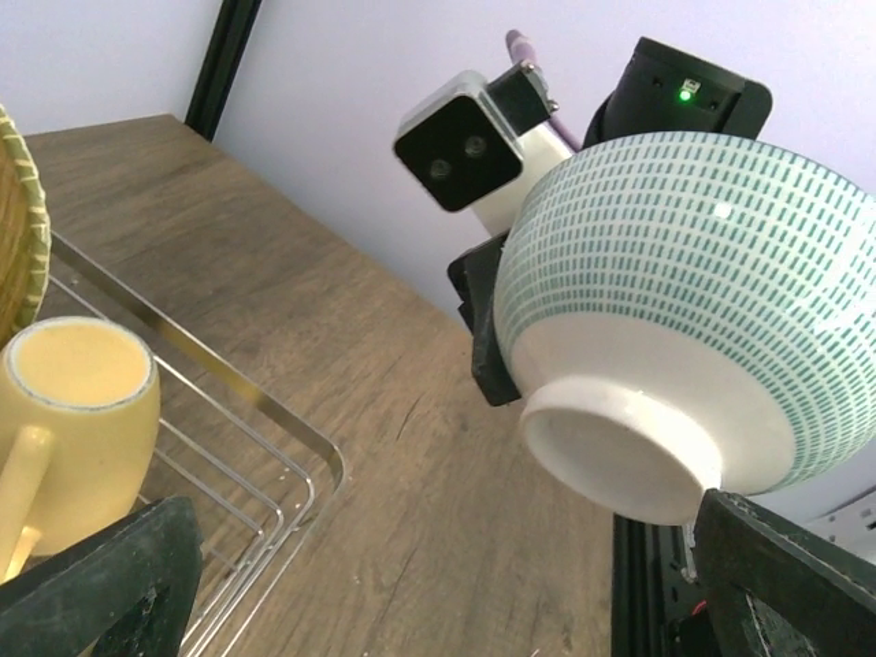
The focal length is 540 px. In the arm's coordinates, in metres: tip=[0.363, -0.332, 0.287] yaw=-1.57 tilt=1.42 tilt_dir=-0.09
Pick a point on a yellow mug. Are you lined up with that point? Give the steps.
Yellow mug: at (80, 400)
Spot straight below the gripper: below the picture
Error right in the picture ≈ -0.097 m
Error up in the picture ≈ 0.108 m
Picture right, in the arm's axes = (cos(yaw), sin(yaw)) = (cos(-1.57), sin(-1.57)) = (0.001, -1.000)
Picture up, in the arm's axes = (-sin(yaw), cos(yaw)) = (1.000, 0.001)
Move = error right · picture right + error up · picture up = -0.097 · (0.001, -1.000) + 0.108 · (1.000, 0.001) = (0.108, 0.097) m
New position = tip + move = (0.363, -0.332) + (0.108, 0.097) = (0.471, -0.235) m
Distance to move = √(0.108² + 0.097²) = 0.145 m
Lined up (within 0.02 m)? 0.145 ≥ 0.02, so no
